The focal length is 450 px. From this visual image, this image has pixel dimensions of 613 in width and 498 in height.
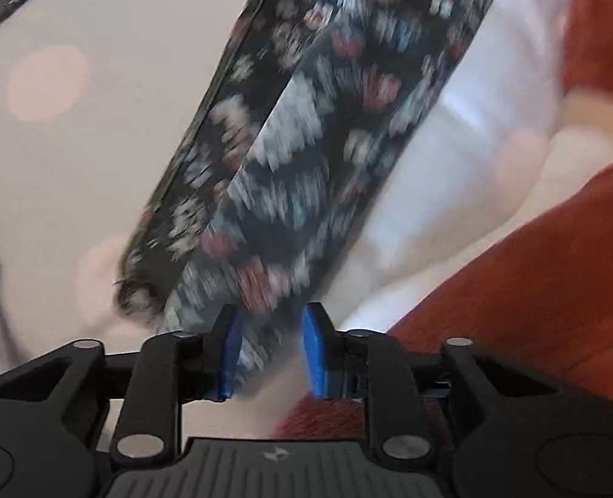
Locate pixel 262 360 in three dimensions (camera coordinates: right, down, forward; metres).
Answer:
(-0.025, 0.066, 0.260)

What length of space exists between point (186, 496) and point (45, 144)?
307 mm

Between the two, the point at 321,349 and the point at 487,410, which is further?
the point at 321,349

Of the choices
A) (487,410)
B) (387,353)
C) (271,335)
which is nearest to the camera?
(487,410)

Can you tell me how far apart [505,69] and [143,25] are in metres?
0.276

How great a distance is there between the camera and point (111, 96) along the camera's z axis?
28.9 centimetres

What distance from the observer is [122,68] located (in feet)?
0.960

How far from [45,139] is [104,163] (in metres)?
0.057

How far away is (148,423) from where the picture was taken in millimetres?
67

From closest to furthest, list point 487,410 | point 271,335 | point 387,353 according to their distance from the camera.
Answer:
point 487,410 → point 387,353 → point 271,335

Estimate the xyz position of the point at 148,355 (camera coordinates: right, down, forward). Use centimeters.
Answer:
(-3.3, 2.3, 9.1)

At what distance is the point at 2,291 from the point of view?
263 mm

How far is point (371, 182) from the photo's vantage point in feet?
0.907

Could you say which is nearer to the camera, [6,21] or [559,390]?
[559,390]

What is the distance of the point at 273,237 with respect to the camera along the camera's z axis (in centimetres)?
26.0

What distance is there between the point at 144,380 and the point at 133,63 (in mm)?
282

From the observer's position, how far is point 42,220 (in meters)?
0.273

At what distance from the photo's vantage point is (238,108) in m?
0.271

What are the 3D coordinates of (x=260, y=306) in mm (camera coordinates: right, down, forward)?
(-26, 33, 259)

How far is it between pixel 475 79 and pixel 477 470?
0.969 feet

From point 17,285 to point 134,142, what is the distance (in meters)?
0.130

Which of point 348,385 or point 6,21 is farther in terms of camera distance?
point 6,21

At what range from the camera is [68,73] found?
29.2 centimetres
